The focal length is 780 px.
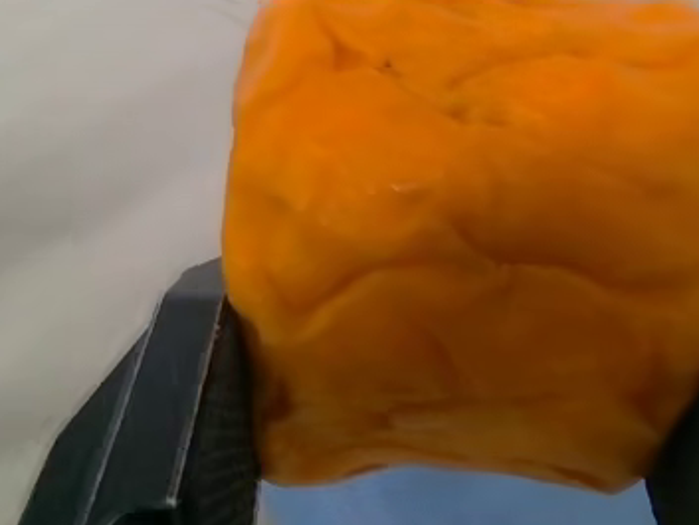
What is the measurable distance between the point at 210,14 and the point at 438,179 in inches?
14.18

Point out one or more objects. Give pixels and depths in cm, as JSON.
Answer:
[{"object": "fruit", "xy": [482, 226], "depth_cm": 6.5}]

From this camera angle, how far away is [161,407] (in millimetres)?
64

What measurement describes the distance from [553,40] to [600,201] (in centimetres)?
1.7

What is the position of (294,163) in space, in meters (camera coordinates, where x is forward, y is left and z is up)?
(0.068, 0.005, 0.009)

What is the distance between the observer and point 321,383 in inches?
2.89

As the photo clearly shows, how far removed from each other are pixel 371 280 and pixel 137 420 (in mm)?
22

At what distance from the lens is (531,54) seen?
0.231ft

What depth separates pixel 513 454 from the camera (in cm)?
7.9

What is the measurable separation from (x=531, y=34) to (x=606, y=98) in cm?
1.1

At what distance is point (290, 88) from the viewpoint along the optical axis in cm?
7.1

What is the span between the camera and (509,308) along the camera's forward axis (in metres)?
0.068

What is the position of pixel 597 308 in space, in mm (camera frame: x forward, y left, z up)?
(68, -21, -4)

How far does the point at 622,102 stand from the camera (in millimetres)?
65

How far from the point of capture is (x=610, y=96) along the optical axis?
0.066 meters
